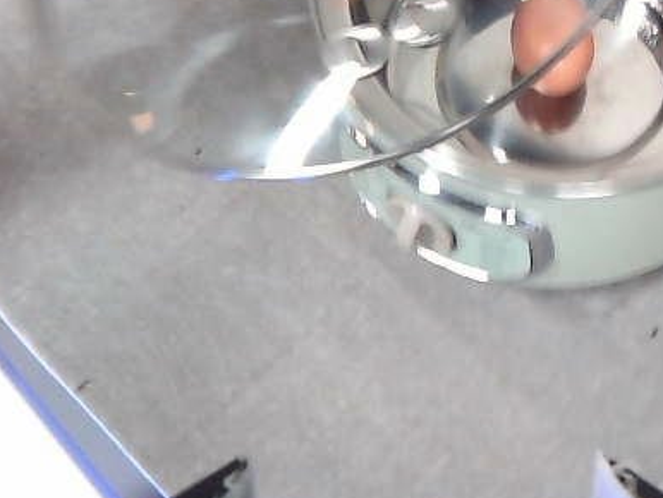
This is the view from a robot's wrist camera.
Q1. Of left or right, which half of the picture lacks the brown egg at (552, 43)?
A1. left

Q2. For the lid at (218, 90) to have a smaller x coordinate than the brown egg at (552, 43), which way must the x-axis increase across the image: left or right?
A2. right

